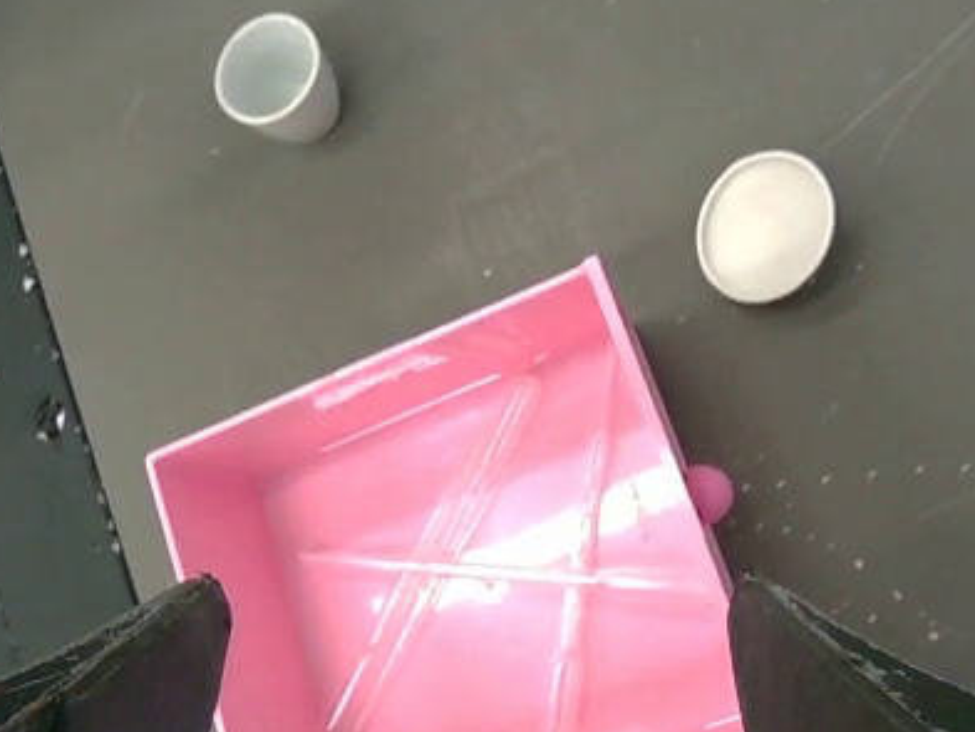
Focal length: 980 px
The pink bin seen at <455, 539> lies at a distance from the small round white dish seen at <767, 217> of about 16cm.
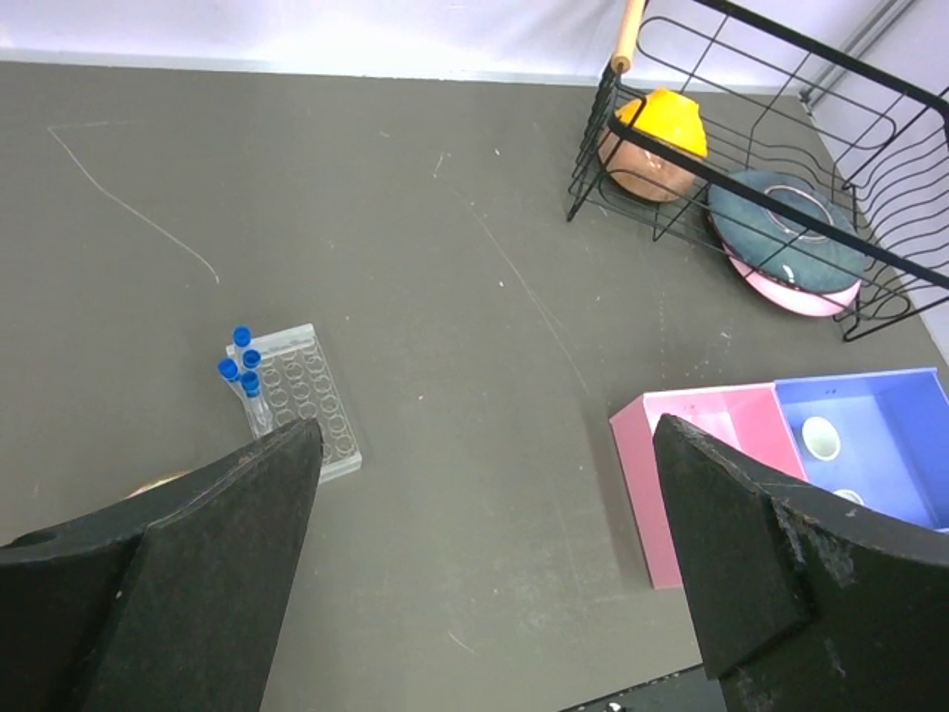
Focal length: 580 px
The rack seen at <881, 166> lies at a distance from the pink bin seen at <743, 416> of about 51cm.
